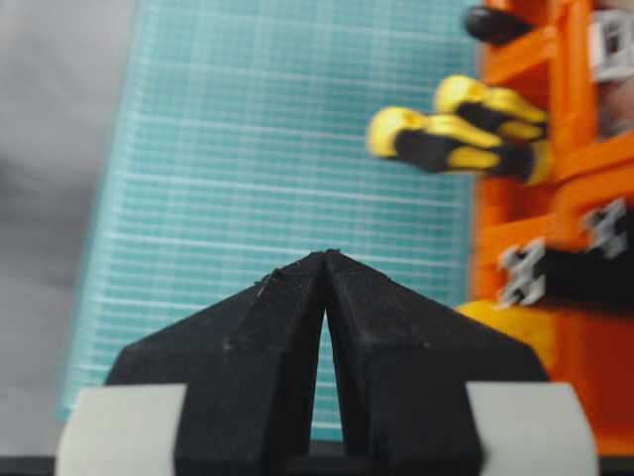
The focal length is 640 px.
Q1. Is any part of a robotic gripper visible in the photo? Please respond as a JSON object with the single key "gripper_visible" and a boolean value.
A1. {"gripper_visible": true}

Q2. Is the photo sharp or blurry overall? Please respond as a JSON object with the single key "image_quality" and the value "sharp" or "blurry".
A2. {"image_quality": "blurry"}

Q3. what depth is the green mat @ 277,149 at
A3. The camera is separated from the green mat @ 277,149 by 49.2 cm.

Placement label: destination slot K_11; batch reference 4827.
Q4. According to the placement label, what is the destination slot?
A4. The destination slot is K_11.

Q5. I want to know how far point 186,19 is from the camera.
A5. Point 186,19 has a depth from the camera of 50.7 cm.

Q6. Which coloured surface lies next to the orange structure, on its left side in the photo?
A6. The teal lined surface.

